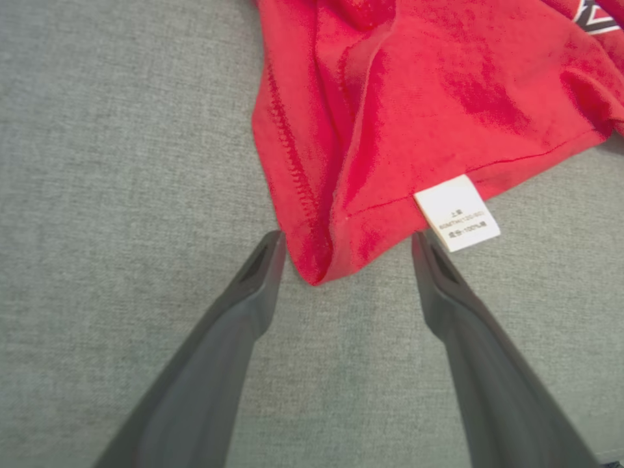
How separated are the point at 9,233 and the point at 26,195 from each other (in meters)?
0.013

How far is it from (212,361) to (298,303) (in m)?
0.058

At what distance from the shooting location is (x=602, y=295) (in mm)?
150

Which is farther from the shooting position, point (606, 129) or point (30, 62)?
point (606, 129)

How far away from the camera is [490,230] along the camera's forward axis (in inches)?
5.08

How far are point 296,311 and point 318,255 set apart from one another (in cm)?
2.3

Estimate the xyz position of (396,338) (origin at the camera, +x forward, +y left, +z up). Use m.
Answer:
(0.129, -0.035, -0.043)

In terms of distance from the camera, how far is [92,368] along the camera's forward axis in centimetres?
11.0

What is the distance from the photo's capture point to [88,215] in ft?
0.373

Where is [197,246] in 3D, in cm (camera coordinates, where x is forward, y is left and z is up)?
(12.0, 4.1, -0.4)

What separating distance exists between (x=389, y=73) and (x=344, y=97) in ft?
0.080

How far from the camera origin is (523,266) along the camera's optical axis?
143 millimetres

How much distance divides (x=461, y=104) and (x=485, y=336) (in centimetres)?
12.1

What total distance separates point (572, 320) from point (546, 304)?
18mm

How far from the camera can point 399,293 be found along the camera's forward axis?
0.432ft

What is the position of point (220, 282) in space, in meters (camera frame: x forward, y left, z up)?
(0.119, 0.033, -0.018)

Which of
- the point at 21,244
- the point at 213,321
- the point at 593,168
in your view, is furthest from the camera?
the point at 593,168

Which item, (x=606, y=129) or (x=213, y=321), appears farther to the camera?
(x=606, y=129)

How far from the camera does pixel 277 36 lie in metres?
0.133

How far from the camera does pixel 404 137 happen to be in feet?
0.447

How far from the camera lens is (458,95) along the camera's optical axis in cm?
14.6

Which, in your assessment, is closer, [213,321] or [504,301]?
[213,321]

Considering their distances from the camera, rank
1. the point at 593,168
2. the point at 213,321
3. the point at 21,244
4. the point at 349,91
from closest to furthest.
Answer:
the point at 213,321
the point at 21,244
the point at 349,91
the point at 593,168
